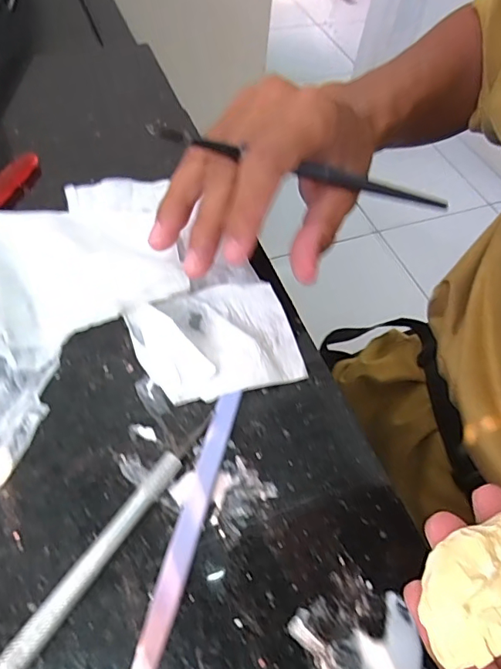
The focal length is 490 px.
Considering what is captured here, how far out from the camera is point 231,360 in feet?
0.781

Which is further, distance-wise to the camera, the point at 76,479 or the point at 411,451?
the point at 411,451

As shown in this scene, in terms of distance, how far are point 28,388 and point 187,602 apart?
0.382ft

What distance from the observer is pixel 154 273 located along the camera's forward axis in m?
0.254

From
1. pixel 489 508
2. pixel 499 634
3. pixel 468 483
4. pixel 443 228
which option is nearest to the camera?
pixel 499 634

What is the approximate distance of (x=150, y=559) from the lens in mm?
195

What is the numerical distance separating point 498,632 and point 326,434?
10.9 cm

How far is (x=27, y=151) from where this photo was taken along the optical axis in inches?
12.82

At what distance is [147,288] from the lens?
24.7 centimetres

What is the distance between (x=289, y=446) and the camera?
22.5 centimetres

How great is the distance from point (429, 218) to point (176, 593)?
145.9cm

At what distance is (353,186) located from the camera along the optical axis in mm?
256

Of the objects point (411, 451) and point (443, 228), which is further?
point (443, 228)

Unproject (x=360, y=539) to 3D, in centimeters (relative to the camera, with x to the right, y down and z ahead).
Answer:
(4.5, 8.3, 20.5)

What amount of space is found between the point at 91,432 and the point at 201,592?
0.081m

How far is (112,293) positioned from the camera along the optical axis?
24.4 cm

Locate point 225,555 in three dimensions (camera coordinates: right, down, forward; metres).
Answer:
(-0.010, 0.087, 0.199)

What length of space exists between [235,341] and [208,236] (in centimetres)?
5.2

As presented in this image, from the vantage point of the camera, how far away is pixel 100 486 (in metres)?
0.209

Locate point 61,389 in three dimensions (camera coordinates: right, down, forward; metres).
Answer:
(-0.089, 0.025, 0.232)

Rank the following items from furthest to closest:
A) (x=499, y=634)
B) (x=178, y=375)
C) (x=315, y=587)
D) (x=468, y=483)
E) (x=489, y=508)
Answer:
(x=468, y=483), (x=178, y=375), (x=315, y=587), (x=489, y=508), (x=499, y=634)

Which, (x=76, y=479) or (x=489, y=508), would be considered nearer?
(x=489, y=508)

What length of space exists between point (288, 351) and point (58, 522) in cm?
12.7
